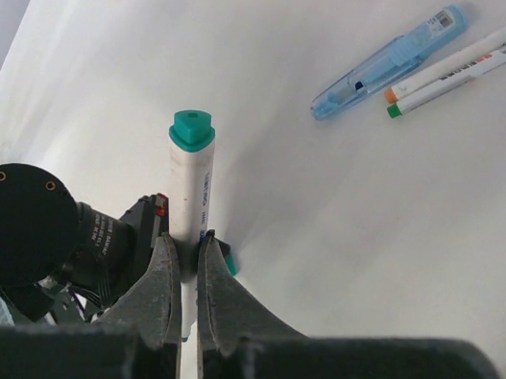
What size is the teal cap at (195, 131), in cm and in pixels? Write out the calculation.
Real size ≈ 1.2 cm
Edge pixels: (169, 131), (214, 131)
Size in the image = 214 - 169 = 45 px
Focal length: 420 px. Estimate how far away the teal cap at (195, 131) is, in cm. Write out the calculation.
Distance = focal length · real size / size in the image = 420 · 1.2 / 45 = 11.2 cm
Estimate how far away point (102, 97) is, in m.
0.559
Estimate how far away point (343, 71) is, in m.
0.333
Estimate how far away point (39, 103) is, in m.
0.677
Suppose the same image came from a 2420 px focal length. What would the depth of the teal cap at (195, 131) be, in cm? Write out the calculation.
Distance = focal length · real size / size in the image = 2420 · 1.2 / 45 = 64.5 cm
